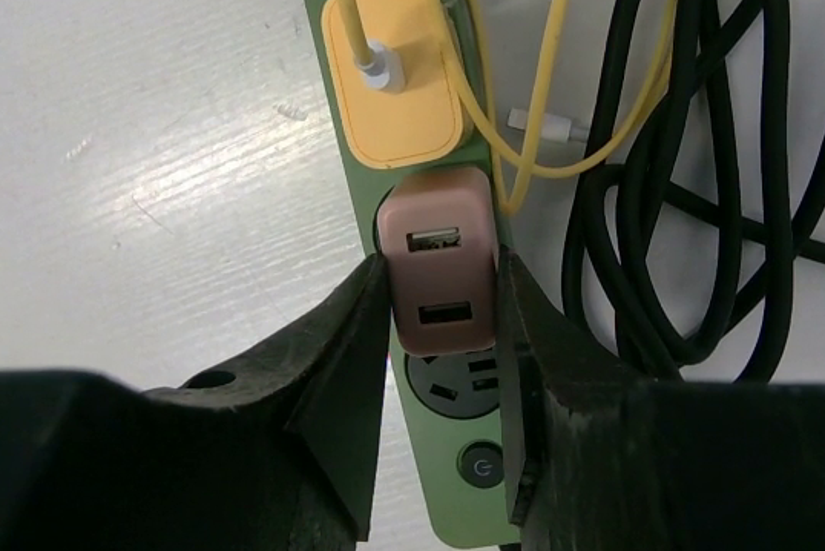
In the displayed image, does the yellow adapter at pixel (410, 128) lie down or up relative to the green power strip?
up
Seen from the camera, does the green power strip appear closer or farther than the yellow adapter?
farther
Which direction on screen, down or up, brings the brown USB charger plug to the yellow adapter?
up
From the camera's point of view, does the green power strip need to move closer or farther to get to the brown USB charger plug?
closer
